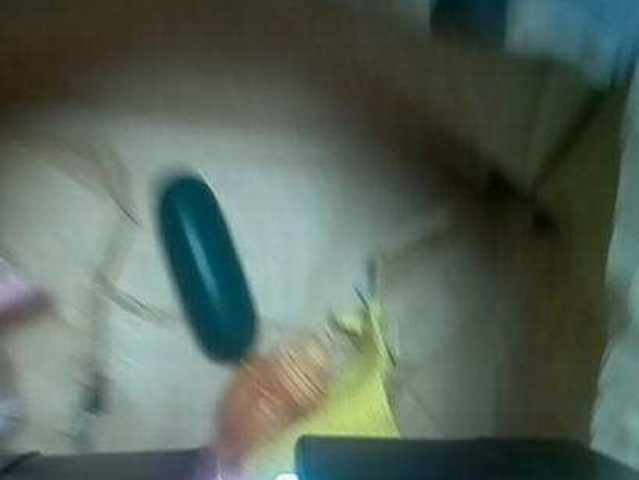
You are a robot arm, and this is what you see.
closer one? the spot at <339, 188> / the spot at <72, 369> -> the spot at <72, 369>
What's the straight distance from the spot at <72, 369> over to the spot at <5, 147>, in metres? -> 0.108m
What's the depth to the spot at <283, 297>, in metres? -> 0.229m
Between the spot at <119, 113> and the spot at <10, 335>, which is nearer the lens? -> the spot at <10, 335>
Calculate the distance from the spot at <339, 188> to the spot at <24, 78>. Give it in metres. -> 0.147m
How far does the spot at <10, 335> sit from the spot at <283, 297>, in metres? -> 0.121m
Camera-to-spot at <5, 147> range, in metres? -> 0.222m
